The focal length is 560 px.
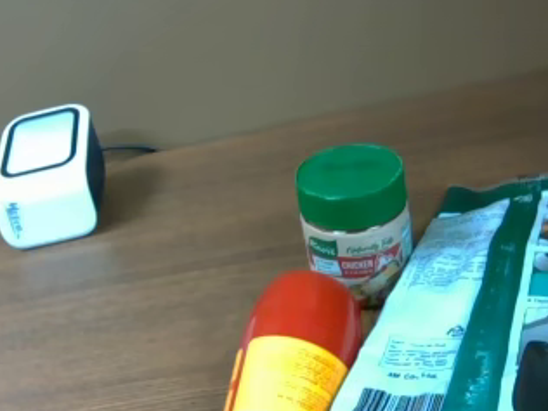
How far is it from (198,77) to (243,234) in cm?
21.3

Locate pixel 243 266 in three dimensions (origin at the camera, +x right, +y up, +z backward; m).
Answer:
(-0.023, -0.044, -0.421)

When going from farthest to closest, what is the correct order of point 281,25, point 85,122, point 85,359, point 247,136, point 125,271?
point 247,136, point 281,25, point 85,122, point 125,271, point 85,359

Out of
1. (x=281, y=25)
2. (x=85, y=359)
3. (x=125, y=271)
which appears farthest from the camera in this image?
(x=281, y=25)

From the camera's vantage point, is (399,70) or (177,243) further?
(399,70)

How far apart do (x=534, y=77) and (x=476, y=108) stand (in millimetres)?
90

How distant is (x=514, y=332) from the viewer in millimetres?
250

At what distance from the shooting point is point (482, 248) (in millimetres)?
324

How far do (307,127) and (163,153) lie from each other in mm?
161

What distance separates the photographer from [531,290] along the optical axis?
0.887ft

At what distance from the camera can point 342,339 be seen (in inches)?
11.01

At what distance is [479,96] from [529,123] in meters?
0.082

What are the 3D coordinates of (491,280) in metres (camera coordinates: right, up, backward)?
(0.108, -0.037, -0.290)

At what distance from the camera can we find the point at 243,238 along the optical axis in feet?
1.482

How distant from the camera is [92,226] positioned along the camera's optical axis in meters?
0.494

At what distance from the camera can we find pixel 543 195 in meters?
0.357

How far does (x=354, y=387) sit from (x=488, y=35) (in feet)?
1.512

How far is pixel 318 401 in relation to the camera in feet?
0.828

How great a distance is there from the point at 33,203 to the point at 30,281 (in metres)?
0.067

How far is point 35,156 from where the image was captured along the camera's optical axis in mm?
497

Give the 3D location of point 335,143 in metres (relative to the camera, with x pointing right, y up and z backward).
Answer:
(0.060, 0.062, -0.559)

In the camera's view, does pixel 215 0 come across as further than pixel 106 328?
Yes

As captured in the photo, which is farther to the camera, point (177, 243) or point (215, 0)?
point (215, 0)
